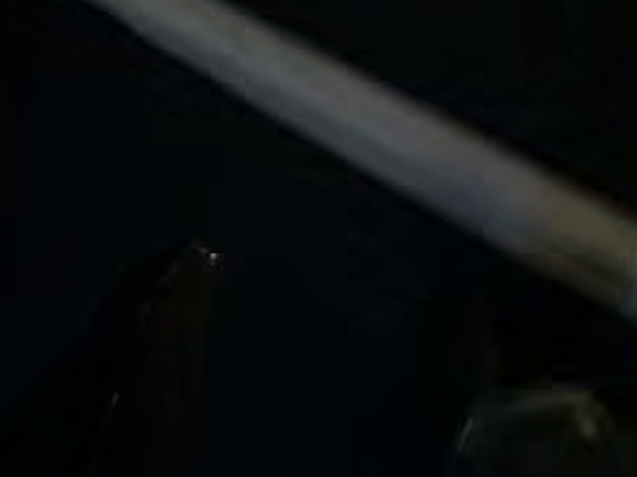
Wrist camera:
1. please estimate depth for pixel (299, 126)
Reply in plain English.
Depth: 62.6 centimeters.
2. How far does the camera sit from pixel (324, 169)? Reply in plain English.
Roughly 62.1 centimeters.
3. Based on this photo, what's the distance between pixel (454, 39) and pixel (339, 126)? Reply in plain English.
Roughly 10.6 centimeters.
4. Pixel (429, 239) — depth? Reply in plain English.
62.3 centimeters.
